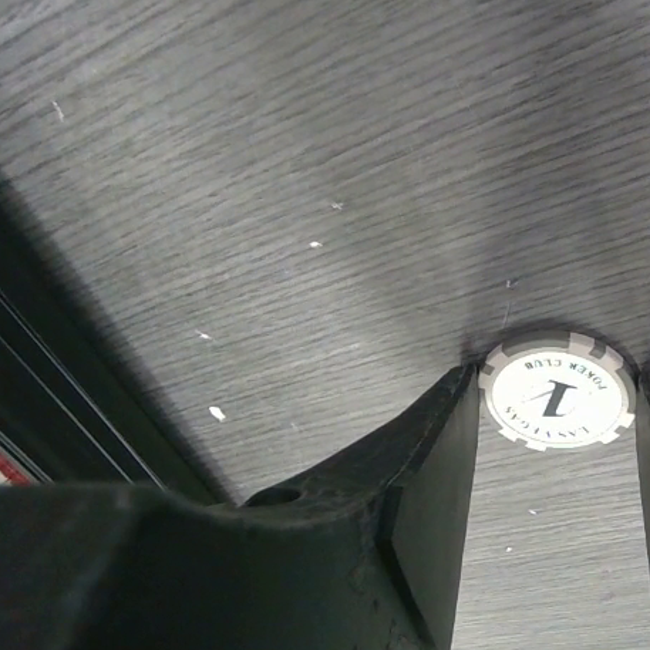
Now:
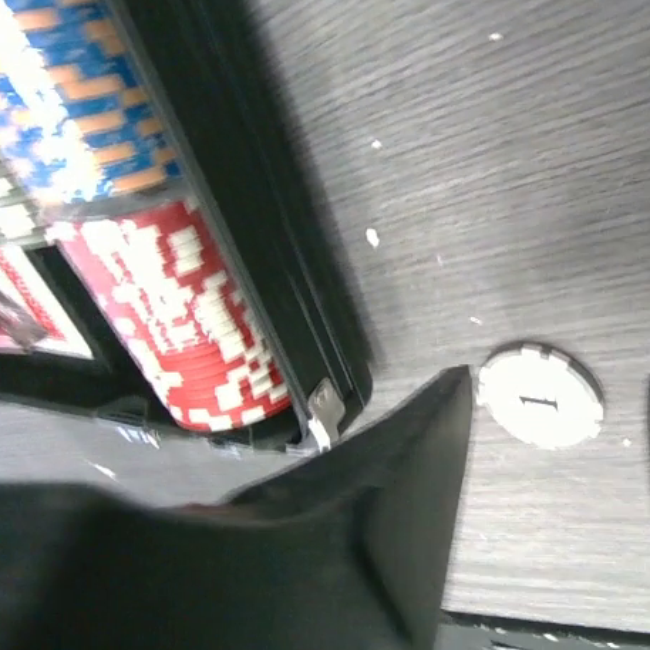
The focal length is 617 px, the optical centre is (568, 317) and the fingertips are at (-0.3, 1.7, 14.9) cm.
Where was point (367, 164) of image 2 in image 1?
[198, 353]
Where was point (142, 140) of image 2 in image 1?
out of view
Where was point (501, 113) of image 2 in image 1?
[335, 305]
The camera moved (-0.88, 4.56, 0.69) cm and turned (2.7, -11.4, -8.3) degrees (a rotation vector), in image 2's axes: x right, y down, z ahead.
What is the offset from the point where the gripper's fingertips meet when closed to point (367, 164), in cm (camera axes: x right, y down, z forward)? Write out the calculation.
In image 1: (198, 353)
Lens distortion: small
With the camera's turn undone = (198, 353) rotated by (-2.7, 11.4, 8.3) degrees = (345, 337)
Shift in y = 337 − 164 = 173 px
Pixels from centre = 337 − 317 = 20 px
Depth = (focal length × move down − pixels from centre × move ahead) ÷ shift = (617 × 4.56 − 20 × 0.69) ÷ 173 = (2813.52 − 13.8) ÷ 173 = 2799.72 ÷ 173 = 16.2 cm
Right of the camera = (x − centre x) × depth ÷ focal length = (367 − 568) × 16.2 ÷ 617 = -5.3 cm
Down from the camera = (y − centre y) × depth ÷ focal length = (164 − 317) × 16.2 ÷ 617 = -4.0 cm
From the fingertips = (right, down, depth) − fingertips = (-5.3, -4.0, 16.2) − (-0.3, 1.7, 14.9) = (-5.0, -5.7, 1.3) cm
Would the fingertips close on that exact spot? no
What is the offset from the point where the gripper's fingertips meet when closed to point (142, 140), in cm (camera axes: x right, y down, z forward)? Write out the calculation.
In image 1: out of view, so can't triangulate
Depth by eye ≈ 13.4 cm
Right of the camera ≈ -9.4 cm
Down from the camera ≈ -3.9 cm
From the fingertips = (right, down, depth) − fingertips = (-9.4, -3.9, 13.4) − (-0.3, 1.7, 14.9) = (-9.1, -5.6, -1.5) cm
Would the fingertips close on that exact spot? no
